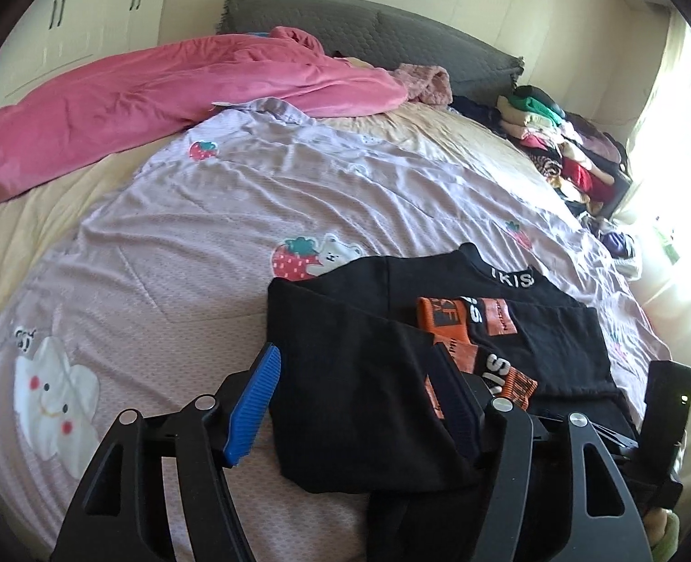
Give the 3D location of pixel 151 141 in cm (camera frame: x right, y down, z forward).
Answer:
(-41.4, -29.5, 43.7)

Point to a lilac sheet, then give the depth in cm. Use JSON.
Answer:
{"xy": [193, 262], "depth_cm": 24.0}

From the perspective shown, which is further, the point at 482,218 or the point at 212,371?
the point at 482,218

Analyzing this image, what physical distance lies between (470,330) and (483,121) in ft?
5.650

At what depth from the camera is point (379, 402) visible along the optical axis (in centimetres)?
17.3

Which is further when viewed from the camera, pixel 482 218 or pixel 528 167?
pixel 528 167

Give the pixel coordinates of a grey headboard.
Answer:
[375, 29]

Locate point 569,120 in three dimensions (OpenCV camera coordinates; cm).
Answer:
(146.0, -105.6, 116.6)

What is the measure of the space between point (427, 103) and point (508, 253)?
51.71 inches

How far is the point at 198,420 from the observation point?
2.54 inches

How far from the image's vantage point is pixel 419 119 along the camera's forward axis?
0.969 meters

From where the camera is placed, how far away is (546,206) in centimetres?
69.2

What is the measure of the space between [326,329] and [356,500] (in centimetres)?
12.5

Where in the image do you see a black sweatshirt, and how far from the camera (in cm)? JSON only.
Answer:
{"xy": [366, 400], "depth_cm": 17.3}

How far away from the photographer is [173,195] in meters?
0.304

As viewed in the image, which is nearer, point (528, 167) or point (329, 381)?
point (329, 381)

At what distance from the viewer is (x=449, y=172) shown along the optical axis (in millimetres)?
527

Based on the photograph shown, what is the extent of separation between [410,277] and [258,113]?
1.720 feet

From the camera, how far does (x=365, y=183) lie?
385 millimetres

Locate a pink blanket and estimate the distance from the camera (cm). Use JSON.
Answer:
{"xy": [147, 103], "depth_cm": 40.8}

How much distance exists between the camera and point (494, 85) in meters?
1.398
